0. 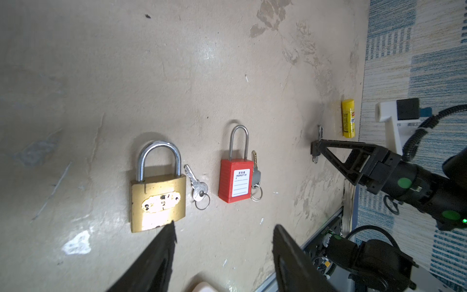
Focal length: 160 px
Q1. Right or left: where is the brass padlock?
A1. Left.

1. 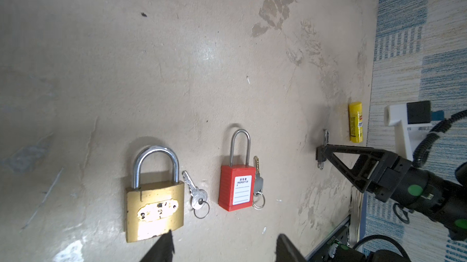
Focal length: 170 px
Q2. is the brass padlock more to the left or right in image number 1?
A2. Left.

